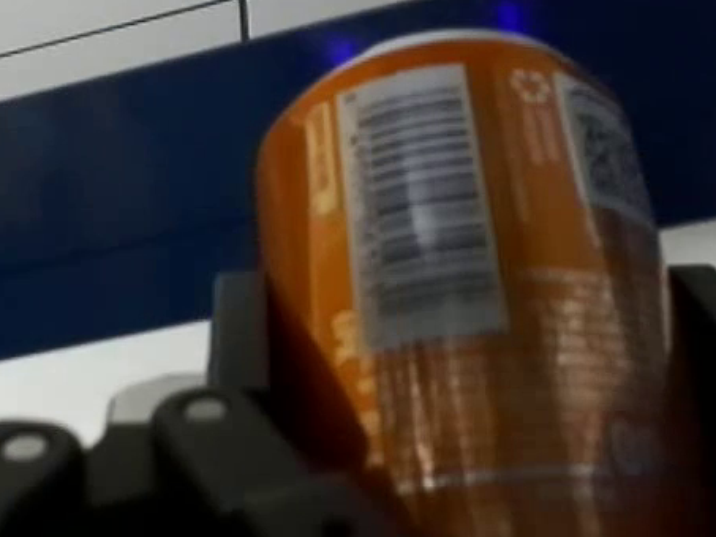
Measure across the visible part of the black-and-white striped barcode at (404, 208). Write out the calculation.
True span ≈ 1.7 cm
Opposite edges: (349, 218), (486, 195)
Apparent span = √((486 - 349)² + (218 - 195)²) = 139 px
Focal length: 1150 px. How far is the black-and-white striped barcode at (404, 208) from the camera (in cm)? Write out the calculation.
Distance from the camera = focal length · true span / apparent span = 1150 · 1.7 / 139 = 14.1 cm
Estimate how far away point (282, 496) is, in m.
0.099
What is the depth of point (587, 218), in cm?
14.2
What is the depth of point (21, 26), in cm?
81.8
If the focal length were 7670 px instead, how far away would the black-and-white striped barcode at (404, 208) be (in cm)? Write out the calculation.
Distance from the camera = focal length · true span / apparent span = 7670 · 1.7 / 139 = 93.8 cm
